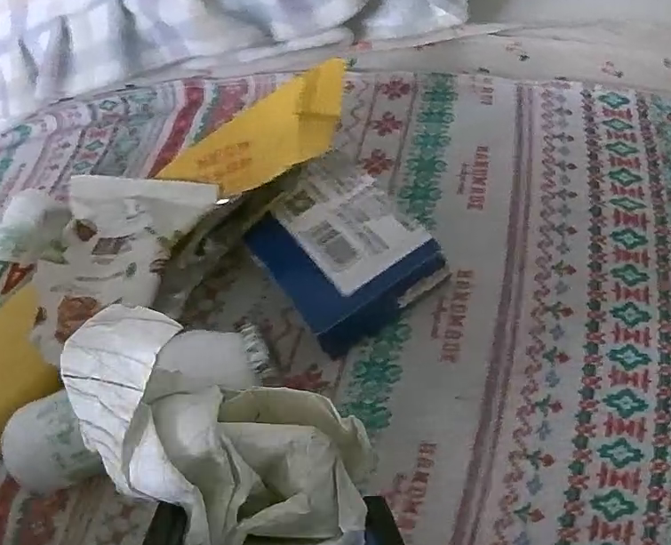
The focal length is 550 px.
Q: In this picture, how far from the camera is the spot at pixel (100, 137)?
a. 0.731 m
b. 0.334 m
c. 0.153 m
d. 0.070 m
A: b. 0.334 m
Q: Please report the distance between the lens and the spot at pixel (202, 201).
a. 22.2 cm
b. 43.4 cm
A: a. 22.2 cm
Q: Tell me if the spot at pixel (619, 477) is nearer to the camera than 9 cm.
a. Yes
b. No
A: b. No
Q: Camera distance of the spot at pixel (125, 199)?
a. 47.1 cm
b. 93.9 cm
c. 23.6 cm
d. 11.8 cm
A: c. 23.6 cm
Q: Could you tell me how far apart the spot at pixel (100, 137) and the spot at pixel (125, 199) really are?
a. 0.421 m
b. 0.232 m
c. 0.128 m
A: c. 0.128 m
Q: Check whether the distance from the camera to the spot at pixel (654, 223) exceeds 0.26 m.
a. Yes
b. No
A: b. No
